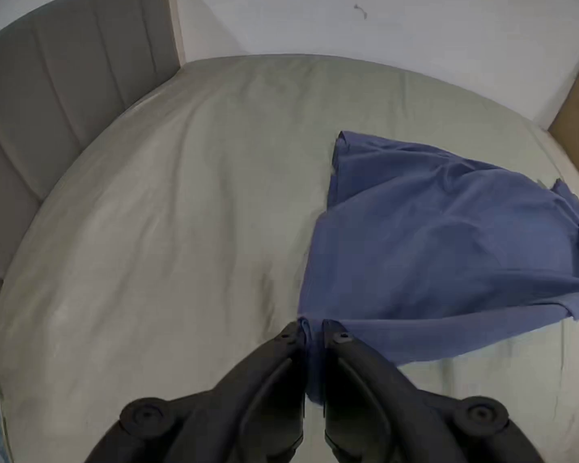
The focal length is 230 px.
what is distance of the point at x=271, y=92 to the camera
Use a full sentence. The camera sees the point at x=271, y=92 at a depth of 38.3 cm.
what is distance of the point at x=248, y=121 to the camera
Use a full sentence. The camera sees the point at x=248, y=121 at a depth of 31.8 cm.
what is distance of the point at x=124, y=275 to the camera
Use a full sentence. The camera sees the point at x=124, y=275 at a depth of 18.3 cm.
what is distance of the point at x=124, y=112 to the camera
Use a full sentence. The camera sees the point at x=124, y=112 at a depth of 40.6 cm.
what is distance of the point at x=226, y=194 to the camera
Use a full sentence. The camera sees the point at x=226, y=194 at a depth of 23.3 cm.
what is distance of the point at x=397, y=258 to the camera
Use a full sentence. The camera sees the point at x=397, y=258 at a depth of 17.8 cm.
